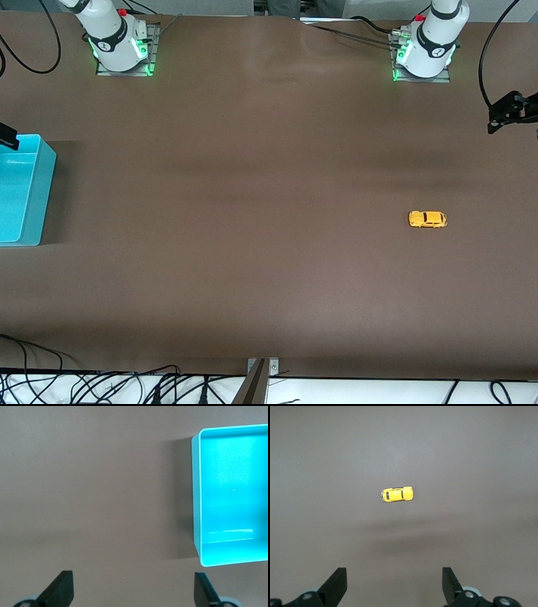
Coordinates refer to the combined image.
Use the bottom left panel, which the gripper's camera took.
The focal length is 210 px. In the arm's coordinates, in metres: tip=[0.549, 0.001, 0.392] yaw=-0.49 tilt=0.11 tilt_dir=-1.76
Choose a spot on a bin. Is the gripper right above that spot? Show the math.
Bin: at (197, 501)
Going straight down, the gripper lands at: (138, 491)
Error right in the image ≈ 0.143 m
Error up in the image ≈ -0.018 m
Image right, in the arm's axes = (cos(yaw), sin(yaw)) = (cos(-0.49), sin(-0.49)) = (0.882, -0.471)
Image up, in the arm's axes = (-sin(yaw), cos(yaw)) = (0.471, 0.882)
Move = error right × image right + error up × image up = 0.143 × (0.882, -0.471) + (-0.018) × (0.471, 0.882) = (0.118, -0.083) m
Goal = tip + move = (0.549, 0.001) + (0.118, -0.083) = (0.667, -0.082) m
Distance to move = √(0.118² + (-0.083)²) = 0.144 m
Lined up (within 0.02 m)? 0.144 ≥ 0.02, so no
